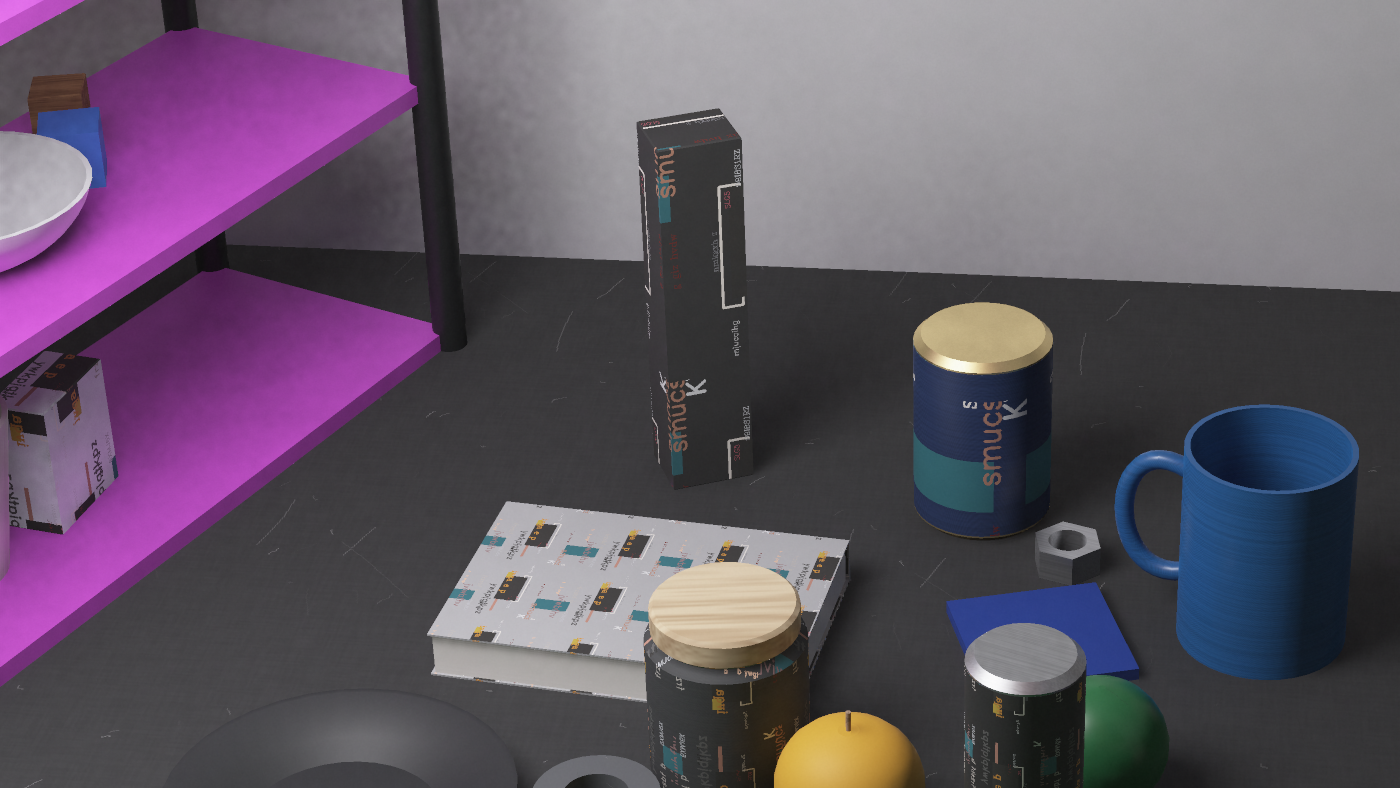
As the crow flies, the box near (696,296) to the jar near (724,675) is 0.30 m.
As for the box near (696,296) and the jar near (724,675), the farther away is the box.
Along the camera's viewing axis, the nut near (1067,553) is 1.66 m out.
